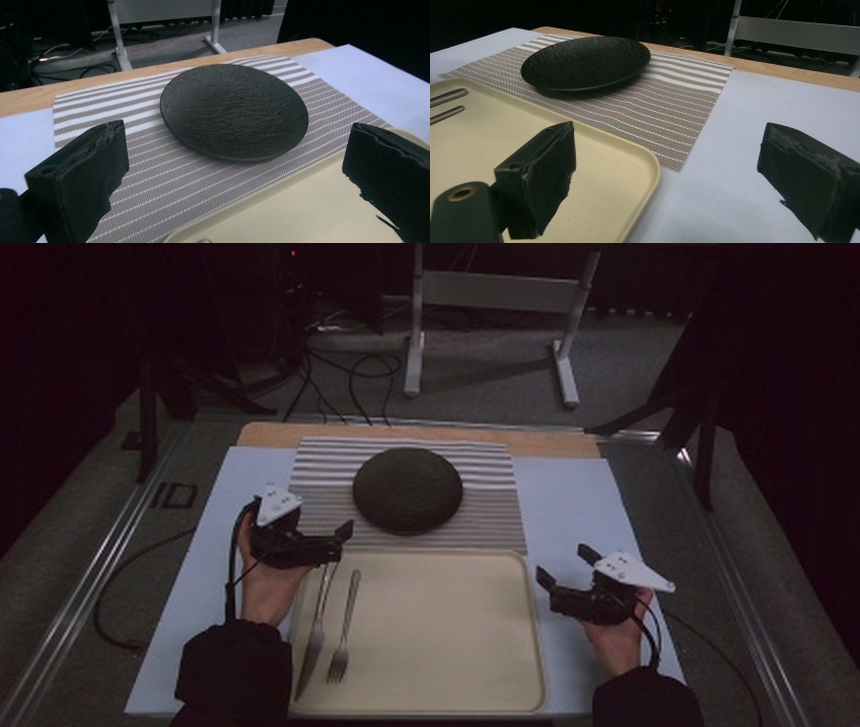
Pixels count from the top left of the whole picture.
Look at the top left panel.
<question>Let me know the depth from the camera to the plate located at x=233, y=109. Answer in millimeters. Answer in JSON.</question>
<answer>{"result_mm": 327}</answer>
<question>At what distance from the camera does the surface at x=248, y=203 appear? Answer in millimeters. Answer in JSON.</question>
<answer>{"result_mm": 221}</answer>
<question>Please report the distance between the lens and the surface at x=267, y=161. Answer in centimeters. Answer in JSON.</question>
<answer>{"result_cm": 27.2}</answer>
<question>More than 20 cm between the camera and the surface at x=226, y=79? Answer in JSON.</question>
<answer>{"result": true}</answer>
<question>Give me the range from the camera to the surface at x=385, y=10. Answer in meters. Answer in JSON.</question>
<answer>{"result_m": 0.948}</answer>
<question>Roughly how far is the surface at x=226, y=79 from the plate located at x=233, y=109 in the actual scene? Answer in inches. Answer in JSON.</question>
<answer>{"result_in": 2.7}</answer>
